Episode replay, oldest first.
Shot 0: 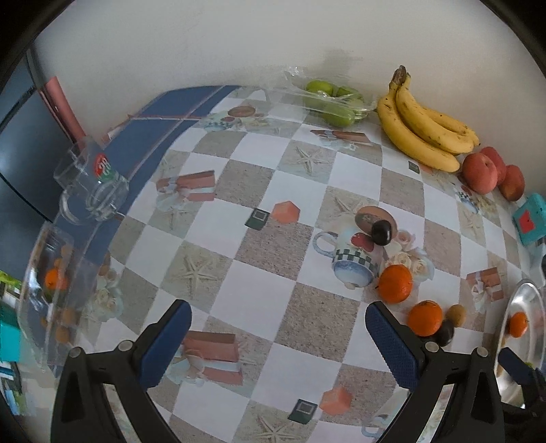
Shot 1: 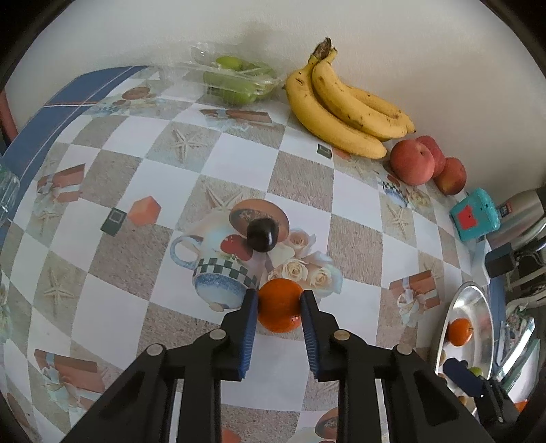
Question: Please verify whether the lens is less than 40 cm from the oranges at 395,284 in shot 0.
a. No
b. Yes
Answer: b

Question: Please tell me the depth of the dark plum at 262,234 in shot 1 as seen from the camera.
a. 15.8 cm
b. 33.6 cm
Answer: a

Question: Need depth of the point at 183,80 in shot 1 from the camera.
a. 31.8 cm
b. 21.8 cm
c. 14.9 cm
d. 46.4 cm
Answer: b

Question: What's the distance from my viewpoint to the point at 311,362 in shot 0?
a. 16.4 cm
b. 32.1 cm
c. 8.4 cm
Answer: a

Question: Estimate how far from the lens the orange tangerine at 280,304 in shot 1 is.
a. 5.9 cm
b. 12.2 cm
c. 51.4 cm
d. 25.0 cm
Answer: b

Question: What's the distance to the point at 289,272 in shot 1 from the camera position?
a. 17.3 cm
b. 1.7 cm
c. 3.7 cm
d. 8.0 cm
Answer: a

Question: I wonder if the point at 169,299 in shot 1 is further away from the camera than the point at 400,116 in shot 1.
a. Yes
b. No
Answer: b

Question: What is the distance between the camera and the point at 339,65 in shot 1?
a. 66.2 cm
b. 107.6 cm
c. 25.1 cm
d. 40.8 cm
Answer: c

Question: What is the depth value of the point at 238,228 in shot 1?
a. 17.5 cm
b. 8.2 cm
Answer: a

